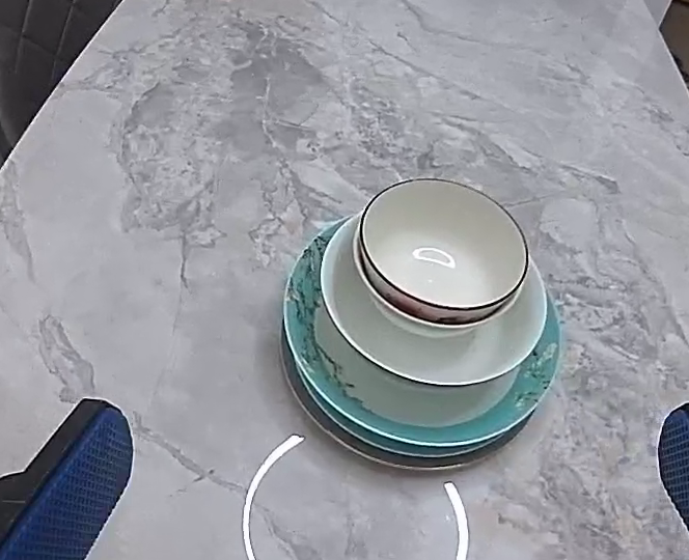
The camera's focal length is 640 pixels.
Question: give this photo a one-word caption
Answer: tableware

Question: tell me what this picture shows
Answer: a stack of bowls and plates sits on a grey marbled table, with two blue gripper fingers at the lower edges of the view.

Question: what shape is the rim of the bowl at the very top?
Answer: the rim of the top bowl is round.

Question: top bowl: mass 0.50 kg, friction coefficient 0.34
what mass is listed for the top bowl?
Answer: the top bowl's mass is listed as 0.50 kg.

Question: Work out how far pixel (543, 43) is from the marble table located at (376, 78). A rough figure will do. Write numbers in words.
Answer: twenty-nine centimetres

